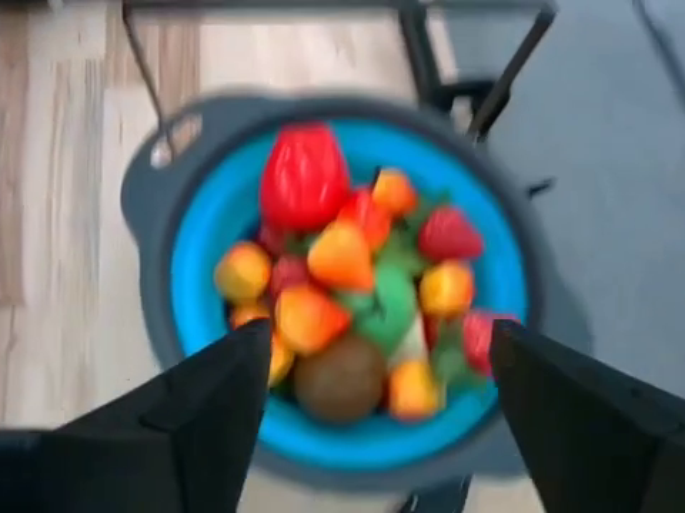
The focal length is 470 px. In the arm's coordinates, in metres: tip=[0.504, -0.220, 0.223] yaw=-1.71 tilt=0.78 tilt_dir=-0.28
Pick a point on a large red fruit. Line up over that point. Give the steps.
Large red fruit: pixel (304, 177)
Where the gripper would land: (323, 402)
Gap right in the picture ~ -0.014 m
Gap up in the picture ~ 0.111 m
Picture right, in the arm's axes = (cos(yaw), sin(yaw)) = (cos(-1.71), sin(-1.71)) = (-0.139, -0.990)
Picture up, in the arm's axes = (-sin(yaw), cos(yaw)) = (0.990, -0.139)
Move = gap right * picture right + gap up * picture up = -0.014 * (-0.139, -0.990) + 0.111 * (0.990, -0.139) = (0.112, -0.002) m
Goal = tip + move = (0.504, -0.220) + (0.112, -0.002) = (0.616, -0.222) m
Length of the move = sqrt(0.112**2 + (-0.002)**2) = 0.112 m
Already lined up (within 0.02 m)? 0.112 >= 0.02, so no
